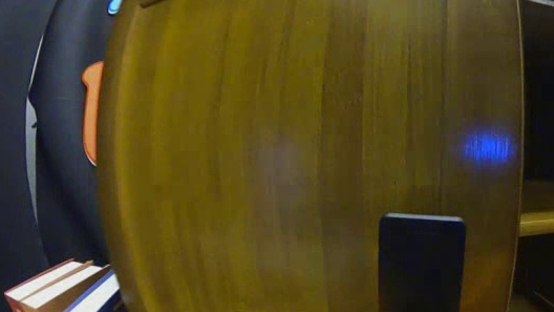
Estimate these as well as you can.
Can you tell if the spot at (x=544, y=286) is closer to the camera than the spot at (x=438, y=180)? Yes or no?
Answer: no
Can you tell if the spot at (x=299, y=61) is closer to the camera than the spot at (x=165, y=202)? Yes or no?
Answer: yes
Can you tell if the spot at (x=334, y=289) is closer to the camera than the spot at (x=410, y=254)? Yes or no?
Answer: no
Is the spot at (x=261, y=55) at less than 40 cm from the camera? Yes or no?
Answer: yes
